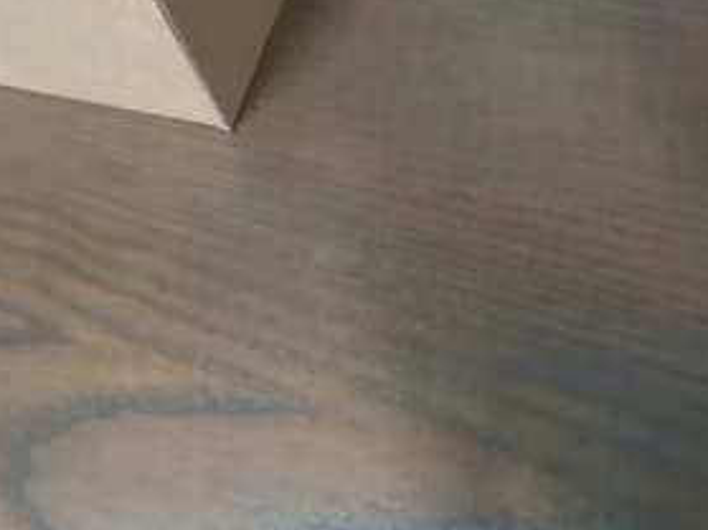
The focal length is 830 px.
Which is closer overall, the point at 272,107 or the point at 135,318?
the point at 135,318

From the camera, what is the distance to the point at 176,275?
273mm

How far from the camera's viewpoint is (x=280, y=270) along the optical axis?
0.881 feet

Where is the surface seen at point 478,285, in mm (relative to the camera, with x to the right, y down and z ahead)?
(38, 7, 256)

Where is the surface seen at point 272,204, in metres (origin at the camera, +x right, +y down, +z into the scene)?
(-0.028, -0.020, 0.278)

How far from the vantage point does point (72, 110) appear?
305 millimetres

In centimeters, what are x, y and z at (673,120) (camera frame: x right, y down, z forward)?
(10.0, -4.5, 26.8)

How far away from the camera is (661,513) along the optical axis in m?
0.224

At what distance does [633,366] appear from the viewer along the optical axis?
24.0cm

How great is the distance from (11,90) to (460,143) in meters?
0.173

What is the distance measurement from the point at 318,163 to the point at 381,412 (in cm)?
8.8

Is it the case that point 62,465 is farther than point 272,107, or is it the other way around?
point 272,107

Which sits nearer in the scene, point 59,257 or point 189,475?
point 189,475

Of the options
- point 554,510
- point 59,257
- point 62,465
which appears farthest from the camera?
point 59,257

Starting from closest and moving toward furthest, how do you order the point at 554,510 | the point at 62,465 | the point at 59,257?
the point at 554,510 < the point at 62,465 < the point at 59,257

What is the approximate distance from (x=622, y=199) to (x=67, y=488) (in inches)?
7.69

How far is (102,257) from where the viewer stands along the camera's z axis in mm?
280

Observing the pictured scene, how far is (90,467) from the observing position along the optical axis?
0.252 meters

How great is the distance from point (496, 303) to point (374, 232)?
0.045 meters

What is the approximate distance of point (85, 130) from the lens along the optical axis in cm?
30.1

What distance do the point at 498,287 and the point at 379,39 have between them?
0.336 ft

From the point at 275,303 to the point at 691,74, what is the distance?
152 millimetres

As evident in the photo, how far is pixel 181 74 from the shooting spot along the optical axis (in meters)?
0.263
